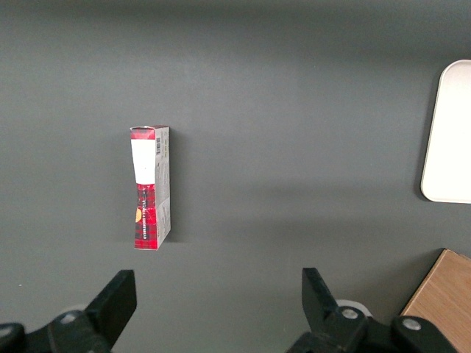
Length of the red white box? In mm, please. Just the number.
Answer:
202
